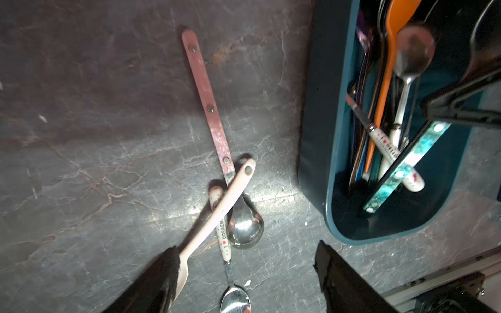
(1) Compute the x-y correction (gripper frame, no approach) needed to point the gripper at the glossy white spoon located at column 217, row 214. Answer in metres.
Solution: left 0.030 metres and down 0.035 metres
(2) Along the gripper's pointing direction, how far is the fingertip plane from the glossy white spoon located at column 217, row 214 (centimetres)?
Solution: 6.4 centimetres
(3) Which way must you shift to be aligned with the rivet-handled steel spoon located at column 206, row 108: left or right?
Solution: left
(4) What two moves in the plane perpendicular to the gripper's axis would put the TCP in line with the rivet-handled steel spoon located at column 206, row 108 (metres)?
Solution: left 0.036 metres and up 0.053 metres
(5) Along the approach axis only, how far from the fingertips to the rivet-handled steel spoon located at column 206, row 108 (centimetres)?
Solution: 9.0 centimetres
